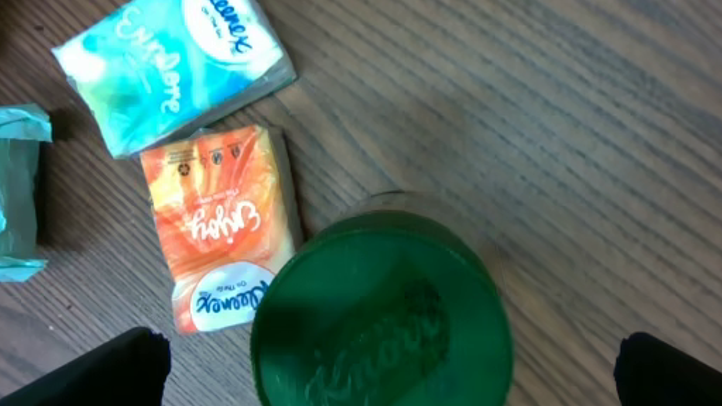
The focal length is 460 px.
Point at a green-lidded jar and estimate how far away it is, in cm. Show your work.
Location: (384, 353)
Endpoints: (255, 317), (505, 317)
Size in the image = 505 − 255 = 250 px
Actual size ≈ 6.2 cm
Distance = focal length × actual size ÷ size in the image = 460 × 6.2 ÷ 250 = 11.4 cm
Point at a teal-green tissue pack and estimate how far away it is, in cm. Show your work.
Location: (181, 57)
Endpoints: (90, 105), (258, 8)
Size in the image = √((258 − 90)² + (105 − 8)²) = 194 px
Actual size ≈ 7.4 cm
Distance = focal length × actual size ÷ size in the image = 460 × 7.4 ÷ 194 = 17.5 cm
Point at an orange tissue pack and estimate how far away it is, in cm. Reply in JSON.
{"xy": [217, 175], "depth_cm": 17.3}
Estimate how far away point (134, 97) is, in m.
0.171
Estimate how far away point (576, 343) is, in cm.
19.6
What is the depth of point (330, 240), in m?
0.112
